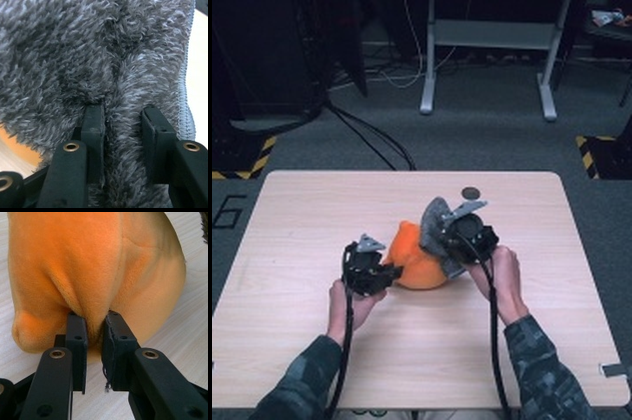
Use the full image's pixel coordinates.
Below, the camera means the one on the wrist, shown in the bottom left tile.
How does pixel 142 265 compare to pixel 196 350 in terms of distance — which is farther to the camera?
pixel 196 350

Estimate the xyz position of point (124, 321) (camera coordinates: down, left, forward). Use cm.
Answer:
(0.3, -0.9, 9.4)

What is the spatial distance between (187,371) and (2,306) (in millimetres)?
185

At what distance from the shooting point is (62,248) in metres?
0.084

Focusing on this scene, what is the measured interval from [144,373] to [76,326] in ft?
0.127

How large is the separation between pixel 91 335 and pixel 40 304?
0.032m

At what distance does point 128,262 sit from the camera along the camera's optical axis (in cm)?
11.3

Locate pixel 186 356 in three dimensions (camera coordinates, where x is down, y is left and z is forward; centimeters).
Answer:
(4.0, -8.0, 19.8)

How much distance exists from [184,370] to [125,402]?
0.227ft

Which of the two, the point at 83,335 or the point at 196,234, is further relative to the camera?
the point at 196,234

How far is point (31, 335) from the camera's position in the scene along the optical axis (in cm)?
10.2

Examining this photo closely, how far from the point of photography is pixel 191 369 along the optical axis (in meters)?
0.192

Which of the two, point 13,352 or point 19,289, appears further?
point 13,352

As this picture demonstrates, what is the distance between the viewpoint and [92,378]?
15.7 centimetres

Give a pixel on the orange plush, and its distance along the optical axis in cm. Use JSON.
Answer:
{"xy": [87, 264], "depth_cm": 8.5}

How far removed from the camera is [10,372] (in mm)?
138

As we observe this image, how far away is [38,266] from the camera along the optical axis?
0.288 ft

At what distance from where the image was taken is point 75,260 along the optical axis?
8.5 centimetres
